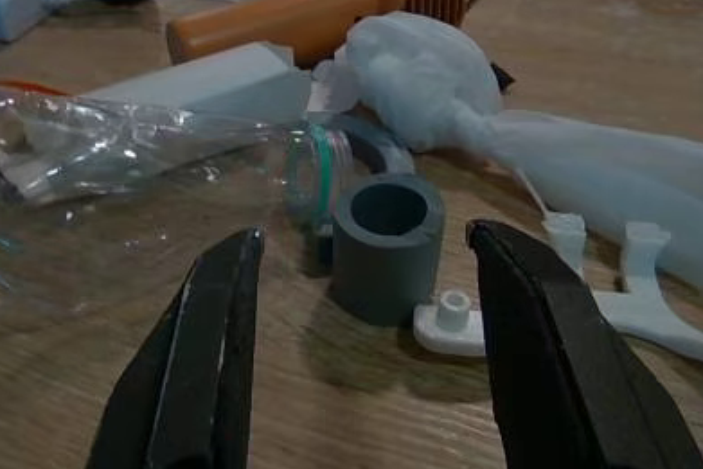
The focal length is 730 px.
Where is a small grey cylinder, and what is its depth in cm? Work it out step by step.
Pixel: (389, 220)
Edge pixels: (385, 326), (389, 175)
Apparent size = sqrt((389 - 385)^2 + (326 - 175)^2) = 151 px
Physical size: about 3.9 cm
Depth = focal length * physical size / apparent size = 730 * 3.9 / 151 = 18.9 cm
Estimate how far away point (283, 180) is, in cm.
20.6
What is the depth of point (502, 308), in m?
0.094
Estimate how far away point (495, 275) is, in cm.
9.8
